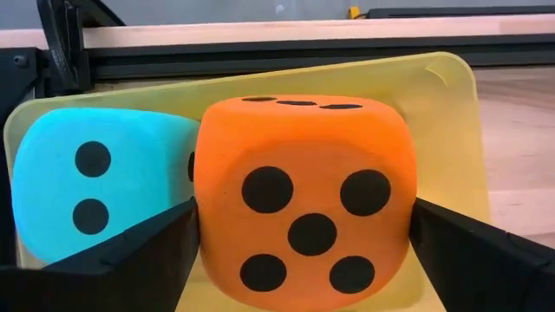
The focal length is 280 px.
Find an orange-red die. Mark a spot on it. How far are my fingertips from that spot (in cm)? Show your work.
Where the fingertips would meet: pixel (306, 207), depth ≈ 11.0 cm
Orange-red die: pixel (305, 165), depth ≈ 8.8 cm
Forward = object depth - fingertip depth = 8.8 - 11.0 = -2.2 cm
Right of the fingertips ≈ -0.2 cm
Down from the fingertips ≈ -1.7 cm
Straight-line distance = sqrt(forward^2 + right^2 + down^2) = sqrt((-2.2)^2 + (-0.2)^2 + (-1.7)^2) = 2.8 cm
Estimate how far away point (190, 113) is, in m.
0.17
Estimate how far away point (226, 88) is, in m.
0.16
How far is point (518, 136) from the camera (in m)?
0.22
